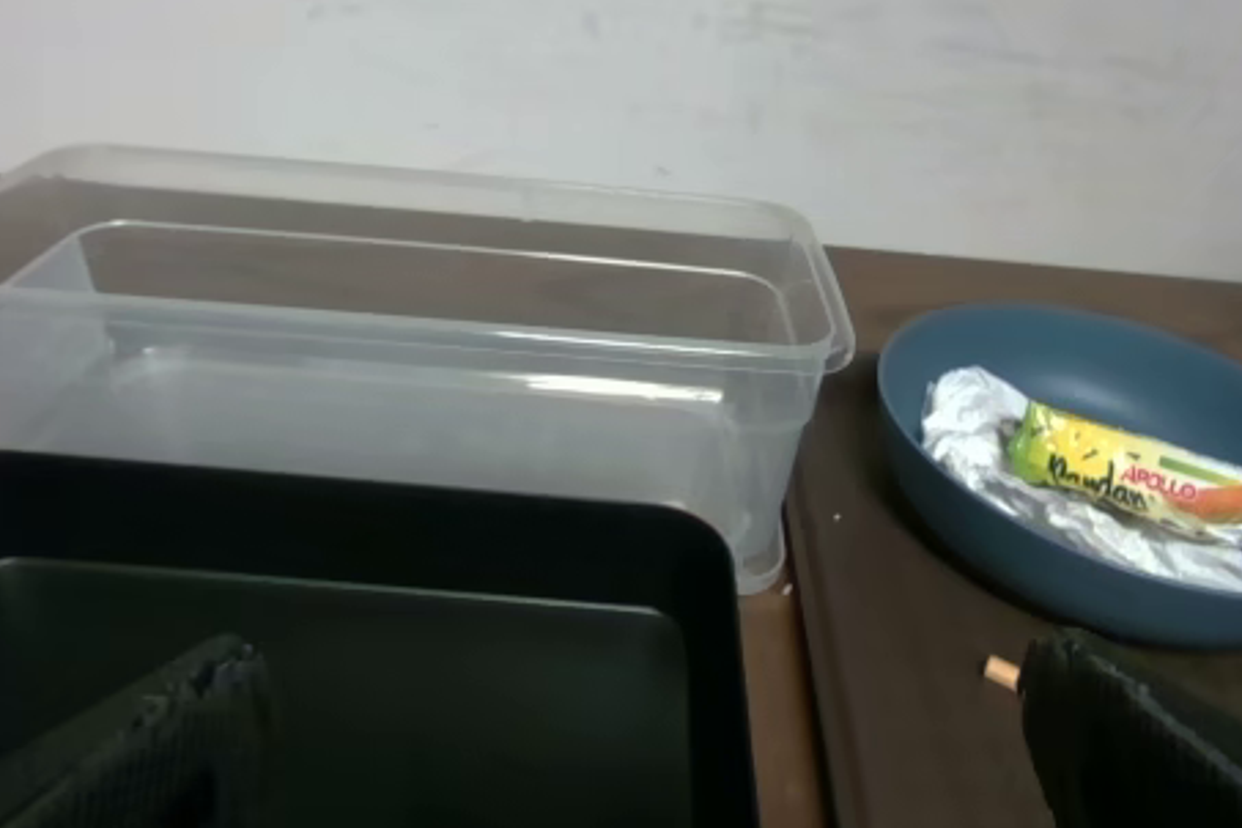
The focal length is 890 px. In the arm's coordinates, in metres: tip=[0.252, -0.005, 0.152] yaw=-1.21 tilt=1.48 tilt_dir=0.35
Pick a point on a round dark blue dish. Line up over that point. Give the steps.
Round dark blue dish: at (1103, 366)
Going straight down, the gripper lands: below the picture
Offset right in the picture ≈ 0.245 m
Offset up in the picture ≈ 0.313 m
Picture right, in the arm's axes = (cos(yaw), sin(yaw)) = (cos(-1.21), sin(-1.21)) = (0.353, -0.936)
Picture up, in the arm's axes = (-sin(yaw), cos(yaw)) = (0.936, 0.353)
Move = offset right × picture right + offset up × picture up = 0.245 × (0.353, -0.936) + 0.313 × (0.936, 0.353) = (0.379, -0.119) m
Target = tip + move = (0.252, -0.005) + (0.379, -0.119) = (0.631, -0.124) m
Distance to move = √(0.379² + (-0.119)²) = 0.397 m
Already lined up (within 0.02 m)? 0.397 ≥ 0.02, so no
